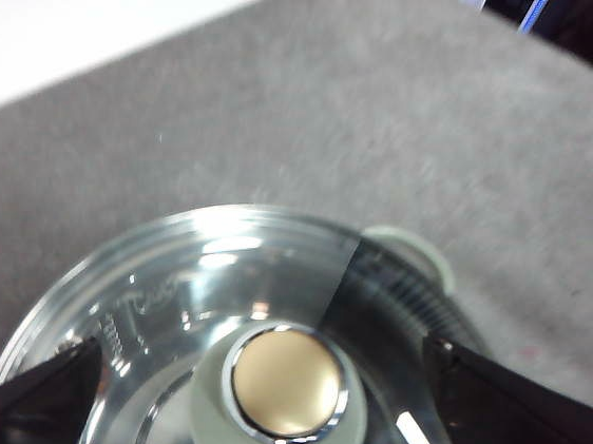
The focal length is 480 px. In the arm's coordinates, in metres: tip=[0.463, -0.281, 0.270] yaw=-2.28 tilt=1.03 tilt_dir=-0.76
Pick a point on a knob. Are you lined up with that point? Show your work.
Knob: pixel (281, 406)
Where the gripper would land, going straight down: (253, 410)
Gap right in the picture ≈ 0.009 m
Gap up in the picture ≈ 0.001 m
Picture right, in the arm's axes = (cos(yaw), sin(yaw)) = (cos(-2.28), sin(-2.28)) = (-0.651, -0.759)
Picture up, in the arm's axes = (-sin(yaw), cos(yaw)) = (0.759, -0.651)
Move = gap right × picture right + gap up × picture up = 0.009 × (-0.651, -0.759) + 0.001 × (0.759, -0.651) = (-0.005, -0.007) m
New position = tip + move = (0.463, -0.281) + (-0.005, -0.007) = (0.458, -0.288) m
Distance to move = √((-0.005)² + (-0.007)²) = 0.009 m
Lined up (within 0.02 m)? 0.009 < 0.02, so yes
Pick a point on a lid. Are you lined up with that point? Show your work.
Lid: pixel (180, 285)
Where the gripper would land, going straight down: (253, 410)
Gap right in the picture ≈ -0.040 m
Gap up in the picture ≈ 0.095 m
Picture right, in the arm's axes = (cos(yaw), sin(yaw)) = (cos(-2.28), sin(-2.28)) = (-0.651, -0.759)
Picture up, in the arm's axes = (-sin(yaw), cos(yaw)) = (0.759, -0.651)
Move = gap right × picture right + gap up × picture up = -0.040 × (-0.651, -0.759) + 0.095 × (0.759, -0.651) = (0.098, -0.031) m
New position = tip + move = (0.463, -0.281) + (0.098, -0.031) = (0.561, -0.312) m
Distance to move = √(0.098² + (-0.031)²) = 0.103 m
Lined up (within 0.02 m)? 0.103 ≥ 0.02, so no
